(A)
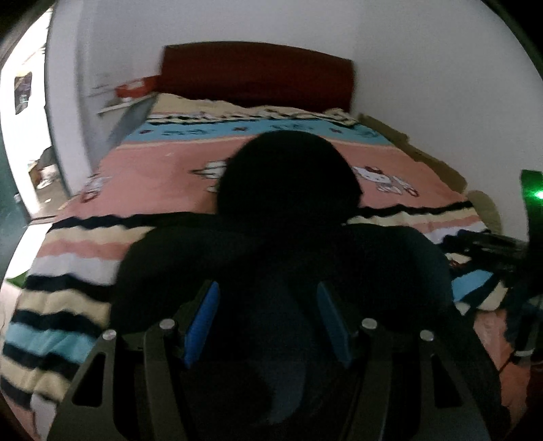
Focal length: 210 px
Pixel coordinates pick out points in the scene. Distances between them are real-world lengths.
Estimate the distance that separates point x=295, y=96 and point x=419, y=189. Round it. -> Best guess: 111 centimeters.
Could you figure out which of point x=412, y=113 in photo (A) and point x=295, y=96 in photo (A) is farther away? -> Farther: point x=295, y=96 in photo (A)
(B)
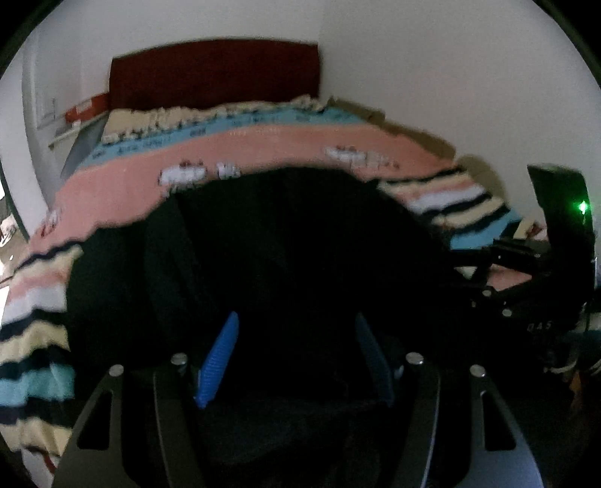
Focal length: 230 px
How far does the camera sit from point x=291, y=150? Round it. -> About 71 centimeters.
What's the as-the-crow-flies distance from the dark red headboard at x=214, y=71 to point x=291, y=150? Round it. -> Close to 100 centimeters.
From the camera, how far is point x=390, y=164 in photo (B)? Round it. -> Its depth is about 72 centimeters.
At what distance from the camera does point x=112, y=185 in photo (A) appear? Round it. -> The depth is 46 centimeters.
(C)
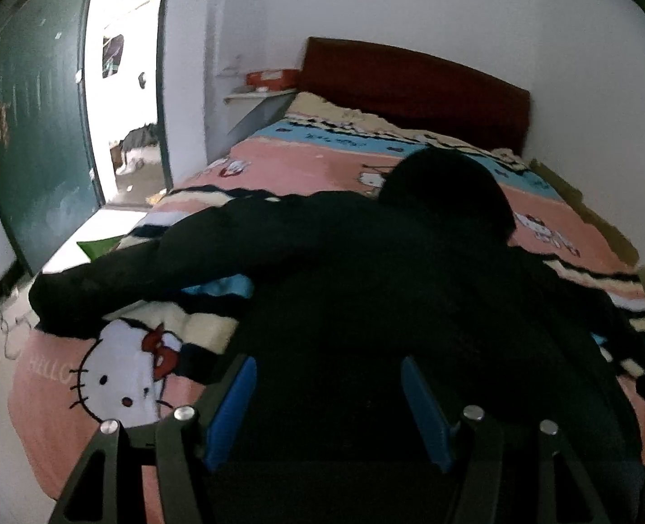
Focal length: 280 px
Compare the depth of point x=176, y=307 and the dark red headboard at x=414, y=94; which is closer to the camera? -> Should be point x=176, y=307.
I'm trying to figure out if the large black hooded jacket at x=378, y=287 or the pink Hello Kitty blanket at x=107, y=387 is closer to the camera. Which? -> That would be the pink Hello Kitty blanket.
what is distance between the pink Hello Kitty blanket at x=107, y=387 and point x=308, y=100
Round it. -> Looks like 164 centimeters.
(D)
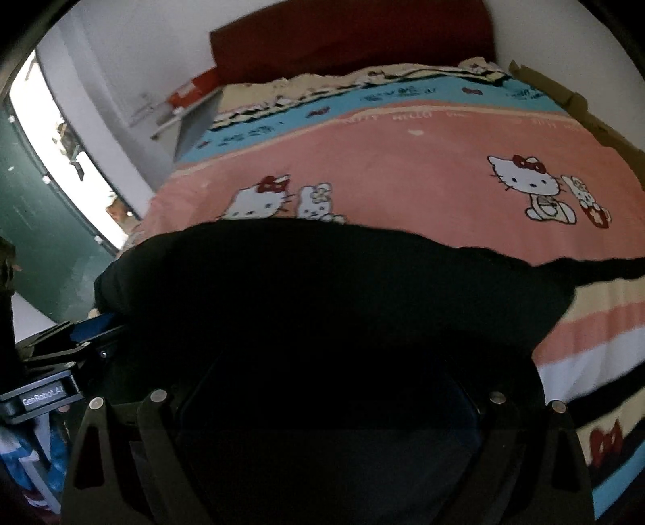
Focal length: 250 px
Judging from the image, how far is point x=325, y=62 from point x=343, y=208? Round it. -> Best guess: 104 centimeters.
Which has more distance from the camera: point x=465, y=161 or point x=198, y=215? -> point x=198, y=215
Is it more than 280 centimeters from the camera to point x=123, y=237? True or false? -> false
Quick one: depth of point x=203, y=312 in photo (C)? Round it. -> I'd say 30 centimeters.
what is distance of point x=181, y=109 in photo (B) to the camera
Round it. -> It's 106 centimeters away.
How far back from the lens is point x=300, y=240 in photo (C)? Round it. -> Close to 35 centimeters.
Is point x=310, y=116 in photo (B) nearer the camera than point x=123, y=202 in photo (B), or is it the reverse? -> Point x=123, y=202 in photo (B) is closer.
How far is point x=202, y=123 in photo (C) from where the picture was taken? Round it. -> Close to 113 centimeters.
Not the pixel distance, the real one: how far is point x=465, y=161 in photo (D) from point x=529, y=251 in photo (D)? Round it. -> Close to 23 centimeters.
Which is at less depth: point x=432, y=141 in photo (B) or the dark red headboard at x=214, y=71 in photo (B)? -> It looks like point x=432, y=141 in photo (B) is nearer.
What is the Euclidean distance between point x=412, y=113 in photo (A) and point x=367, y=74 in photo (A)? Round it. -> I'd say 59 centimeters.
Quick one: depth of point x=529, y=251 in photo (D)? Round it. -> 25 centimeters, roughly.
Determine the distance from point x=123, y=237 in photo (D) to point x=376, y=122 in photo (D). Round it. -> That's roughly 221 centimeters.
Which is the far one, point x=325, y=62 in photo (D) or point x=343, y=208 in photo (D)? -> Looks like point x=325, y=62 in photo (D).
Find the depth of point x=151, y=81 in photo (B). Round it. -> Estimated at 90 centimeters.
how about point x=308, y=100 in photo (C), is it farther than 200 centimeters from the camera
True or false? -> false
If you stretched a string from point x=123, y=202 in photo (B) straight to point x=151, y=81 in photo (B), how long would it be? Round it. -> That's roughly 116 centimeters.
